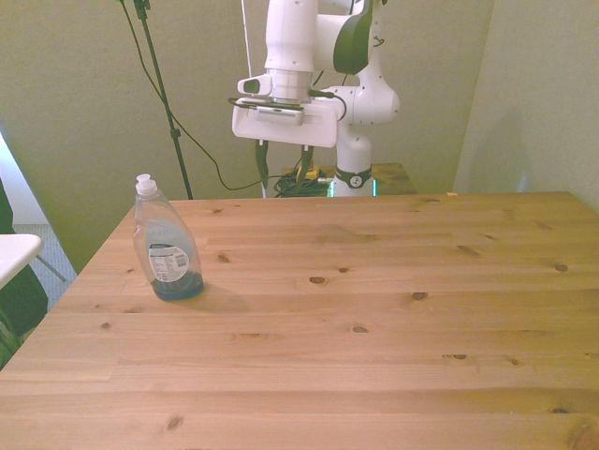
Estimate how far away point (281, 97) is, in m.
0.626
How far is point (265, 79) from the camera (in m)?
0.625
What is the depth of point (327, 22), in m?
0.646
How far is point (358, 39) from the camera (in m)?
0.635
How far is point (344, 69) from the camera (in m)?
0.675
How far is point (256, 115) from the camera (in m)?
0.674
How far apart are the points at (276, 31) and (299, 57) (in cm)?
5.4
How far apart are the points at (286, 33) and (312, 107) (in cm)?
12.3
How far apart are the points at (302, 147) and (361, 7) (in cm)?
27.9
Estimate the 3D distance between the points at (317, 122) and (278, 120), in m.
0.072
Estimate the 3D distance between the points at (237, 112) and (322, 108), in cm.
15.6
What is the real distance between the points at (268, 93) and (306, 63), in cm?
8.1
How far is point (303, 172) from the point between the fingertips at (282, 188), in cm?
6.1
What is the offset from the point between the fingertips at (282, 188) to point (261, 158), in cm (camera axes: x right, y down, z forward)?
-3.8, -5.5, -2.8
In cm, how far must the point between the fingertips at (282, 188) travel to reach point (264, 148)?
8.8
